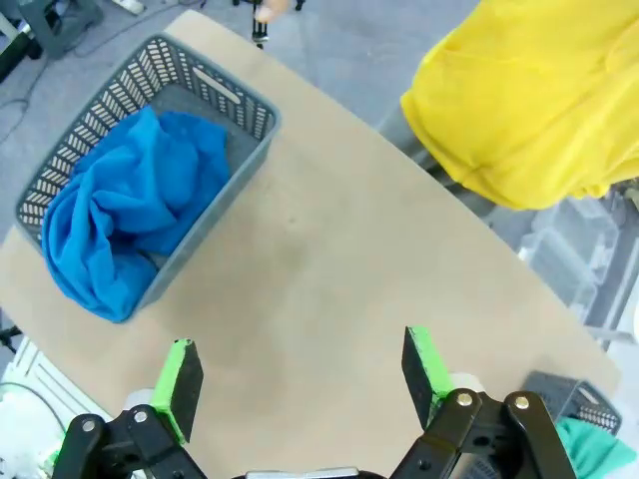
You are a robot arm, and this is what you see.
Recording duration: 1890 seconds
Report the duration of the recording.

1890 seconds

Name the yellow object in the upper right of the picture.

a yellow cloth or garment

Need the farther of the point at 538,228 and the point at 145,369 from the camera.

My answer is the point at 538,228.

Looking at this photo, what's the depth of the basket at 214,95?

Close to 45.1 centimeters.

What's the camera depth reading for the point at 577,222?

The camera is 161.1 centimeters from the point at 577,222.

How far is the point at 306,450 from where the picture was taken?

The depth is 50.0 centimeters.

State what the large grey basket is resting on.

the beige tabletop

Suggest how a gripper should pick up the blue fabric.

pinch a raised fold and lift

